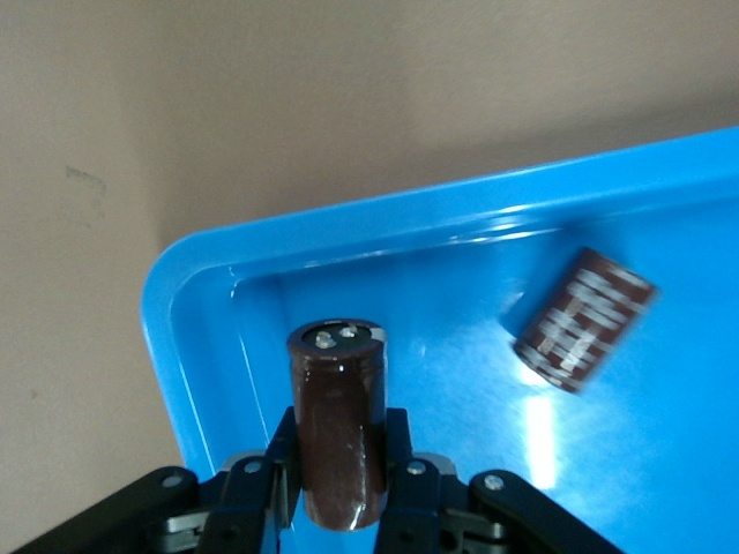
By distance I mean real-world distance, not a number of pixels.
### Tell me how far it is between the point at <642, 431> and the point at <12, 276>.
0.290 m

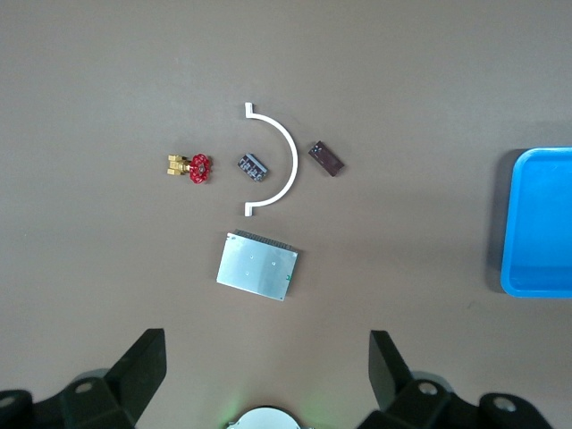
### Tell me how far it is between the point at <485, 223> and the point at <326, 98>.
0.363 m

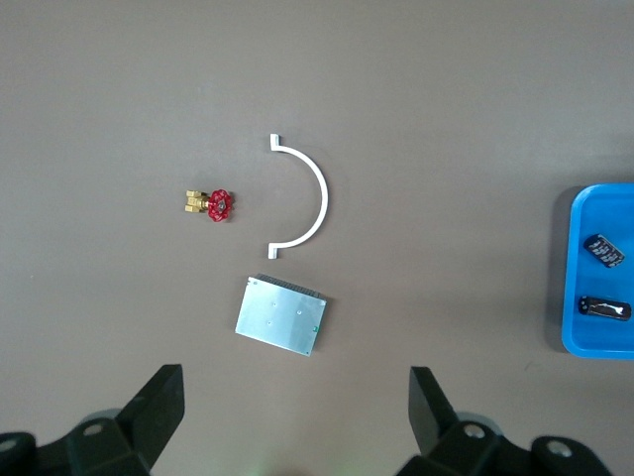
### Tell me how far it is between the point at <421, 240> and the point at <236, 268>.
0.311 m

